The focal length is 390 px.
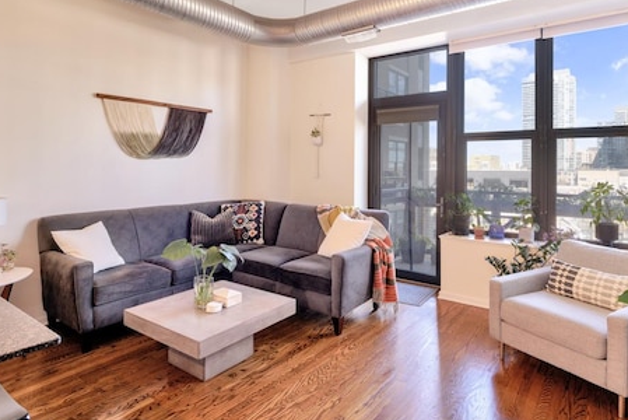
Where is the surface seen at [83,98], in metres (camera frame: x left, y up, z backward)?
(2.07, 1.02, -3.56)

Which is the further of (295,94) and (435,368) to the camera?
(295,94)

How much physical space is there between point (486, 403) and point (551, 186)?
2.26 metres

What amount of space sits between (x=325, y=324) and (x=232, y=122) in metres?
2.74

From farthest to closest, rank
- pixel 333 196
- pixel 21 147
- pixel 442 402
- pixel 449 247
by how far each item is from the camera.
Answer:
1. pixel 333 196
2. pixel 449 247
3. pixel 21 147
4. pixel 442 402

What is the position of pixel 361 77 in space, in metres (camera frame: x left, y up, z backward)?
(-0.59, 1.61, -4.53)

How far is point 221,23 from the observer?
3540 mm

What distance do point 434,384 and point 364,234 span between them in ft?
4.49

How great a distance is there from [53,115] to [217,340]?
97.9 inches

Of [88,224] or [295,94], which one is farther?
[295,94]

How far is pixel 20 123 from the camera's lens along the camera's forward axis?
3.22m

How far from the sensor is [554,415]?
211 centimetres

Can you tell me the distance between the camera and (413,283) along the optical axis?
4.49 meters

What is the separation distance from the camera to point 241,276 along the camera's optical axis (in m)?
3.81

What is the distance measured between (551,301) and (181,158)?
12.3 feet

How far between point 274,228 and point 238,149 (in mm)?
1242

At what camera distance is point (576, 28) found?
312cm

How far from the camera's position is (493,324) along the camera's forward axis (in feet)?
8.81

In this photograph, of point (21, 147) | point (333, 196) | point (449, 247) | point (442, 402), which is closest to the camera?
point (442, 402)

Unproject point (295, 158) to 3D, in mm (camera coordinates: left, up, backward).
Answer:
(221, 678, -5000)

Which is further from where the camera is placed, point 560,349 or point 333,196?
point 333,196

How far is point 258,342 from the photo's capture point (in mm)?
3097

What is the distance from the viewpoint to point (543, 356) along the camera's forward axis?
237 centimetres
